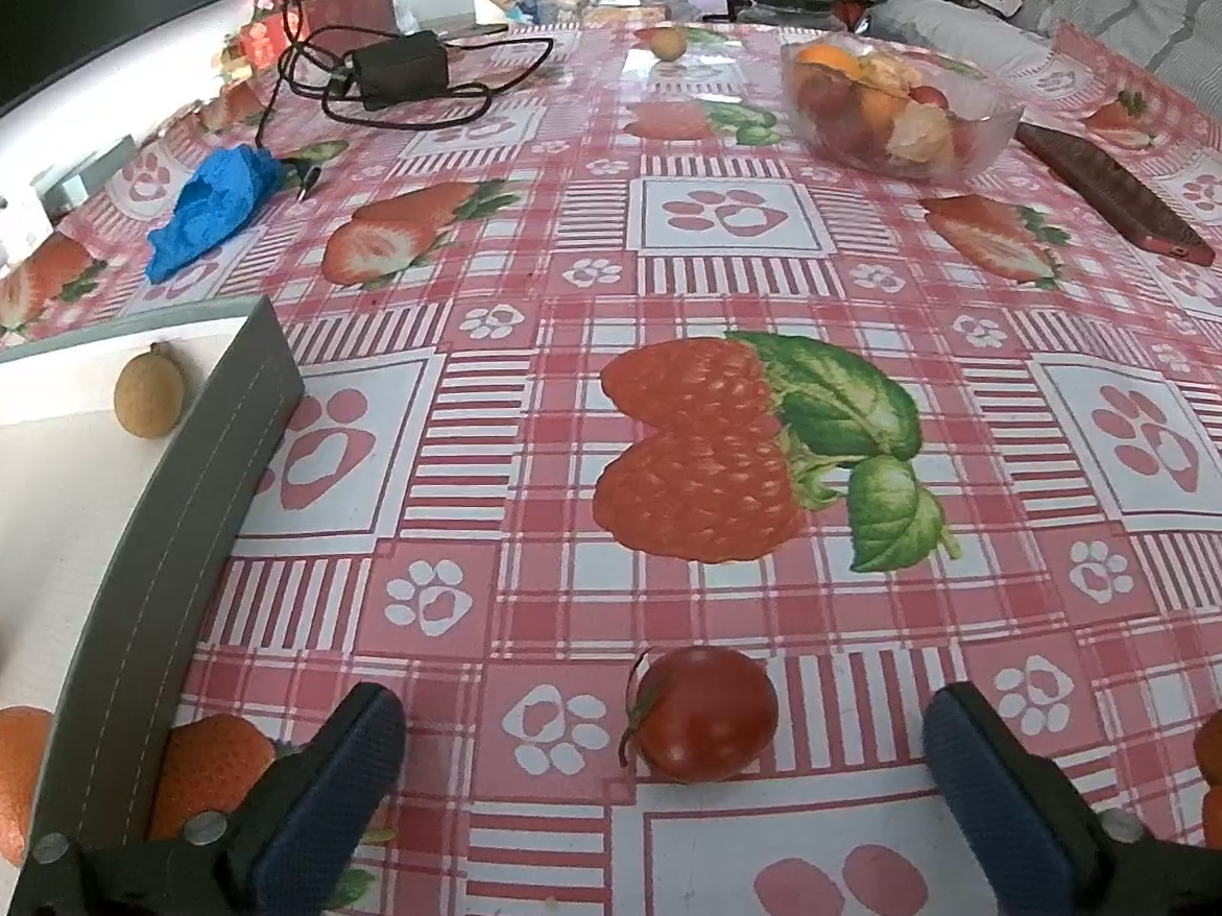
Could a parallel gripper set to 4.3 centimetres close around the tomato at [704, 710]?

Yes.

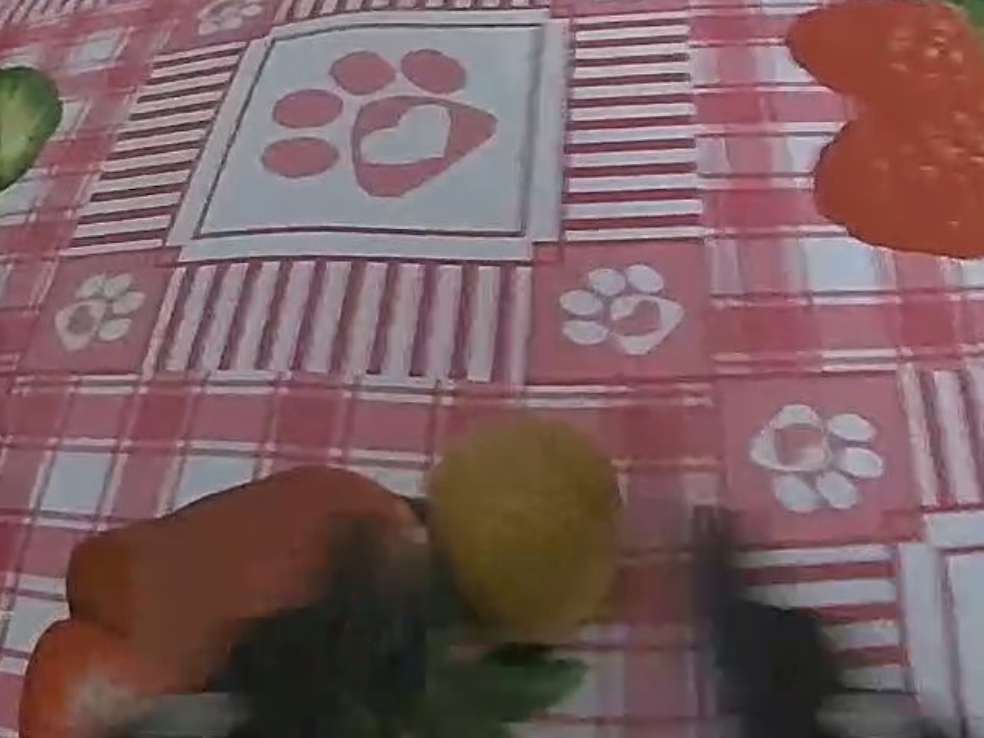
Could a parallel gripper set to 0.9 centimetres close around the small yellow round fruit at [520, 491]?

No.

